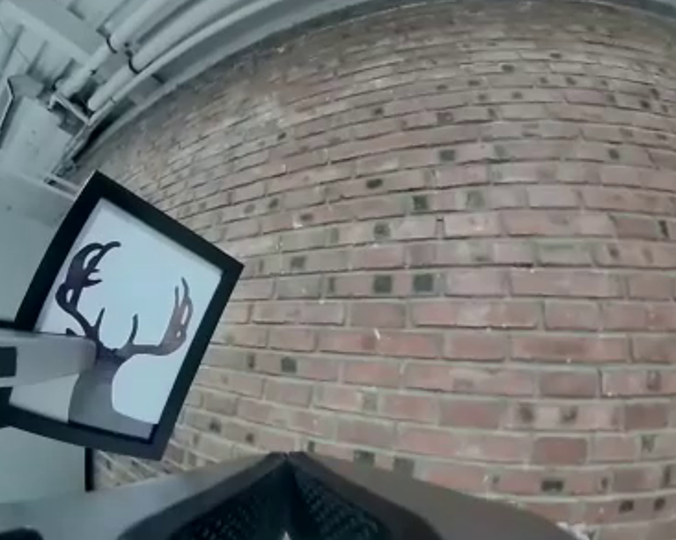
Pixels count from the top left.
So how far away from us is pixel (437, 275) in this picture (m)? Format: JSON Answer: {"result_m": 0.542}
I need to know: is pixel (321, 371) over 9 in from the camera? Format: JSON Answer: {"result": true}
